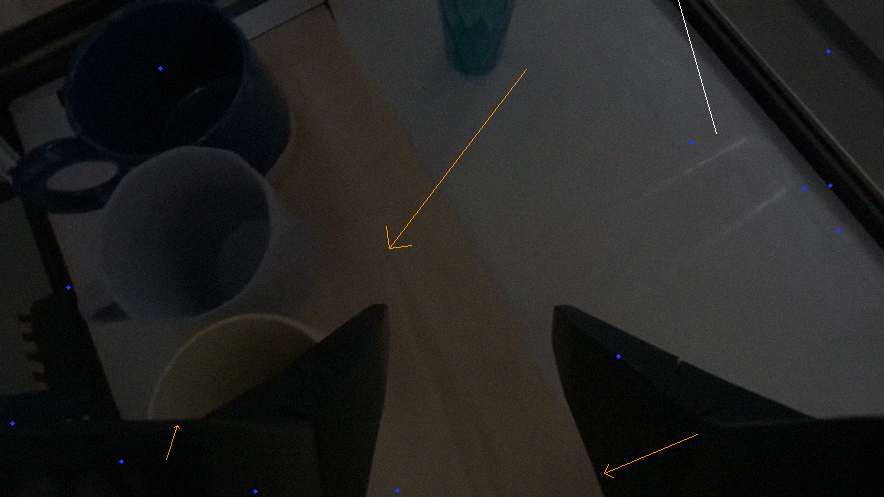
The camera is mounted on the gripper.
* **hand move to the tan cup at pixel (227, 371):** 10.0 cm to the left, 5.8 cm down, 6.1 cm forward
